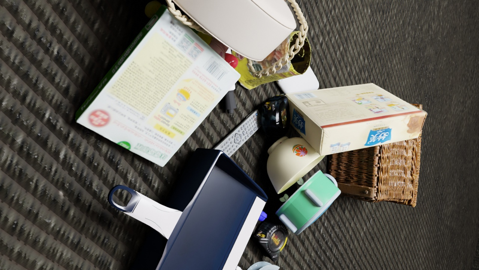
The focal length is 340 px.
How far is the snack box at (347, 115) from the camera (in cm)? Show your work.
Endpoints: (295, 129), (425, 111)
Actual size ≈ 24.6 cm
Apparent size = sqrt((425 - 295)^2 + (129 - 111)^2) = 131 px
Depth = focal length * actual size / apparent size = 340 * 24.6 / 131 = 63.8 cm
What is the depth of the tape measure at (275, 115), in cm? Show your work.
Endpoints: (276, 95), (276, 136)
Actual size ≈ 7.7 cm
Apparent size = 136 - 95 = 41 px
Depth = focal length * actual size / apparent size = 340 * 7.7 / 41 = 63.9 cm
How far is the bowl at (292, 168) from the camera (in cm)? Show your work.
Endpoints: (277, 194), (322, 155)
Actual size ≈ 11.1 cm
Apparent size = sqrt((322 - 277)^2 + (194 - 155)^2) = 60 px
Depth = focal length * actual size / apparent size = 340 * 11.1 / 60 = 62.9 cm
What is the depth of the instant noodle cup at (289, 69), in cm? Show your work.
Endpoints: (239, 82), (310, 44)
Actual size ≈ 13.6 cm
Apparent size = sqrt((310 - 239)^2 + (82 - 44)^2) = 81 px
Depth = focal length * actual size / apparent size = 340 * 13.6 / 81 = 57.1 cm
